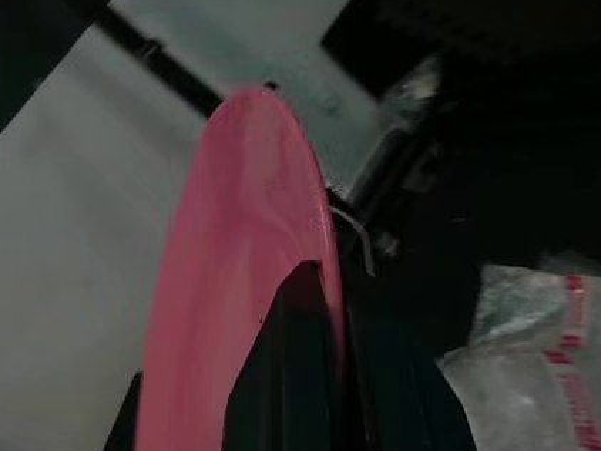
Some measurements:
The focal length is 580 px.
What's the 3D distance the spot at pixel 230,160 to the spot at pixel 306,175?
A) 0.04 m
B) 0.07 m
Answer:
B
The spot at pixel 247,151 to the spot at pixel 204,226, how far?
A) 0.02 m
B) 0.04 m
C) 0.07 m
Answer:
B
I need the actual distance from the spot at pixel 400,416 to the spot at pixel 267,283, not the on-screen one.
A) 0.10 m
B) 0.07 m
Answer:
A
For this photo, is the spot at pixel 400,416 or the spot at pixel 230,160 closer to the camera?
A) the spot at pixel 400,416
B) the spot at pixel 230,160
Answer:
A
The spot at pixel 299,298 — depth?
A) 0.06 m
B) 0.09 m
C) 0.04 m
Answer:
B
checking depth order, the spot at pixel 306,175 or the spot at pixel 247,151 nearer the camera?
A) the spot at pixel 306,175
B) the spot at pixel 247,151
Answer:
A
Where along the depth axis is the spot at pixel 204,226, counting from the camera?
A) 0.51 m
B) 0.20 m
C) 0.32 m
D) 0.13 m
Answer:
B
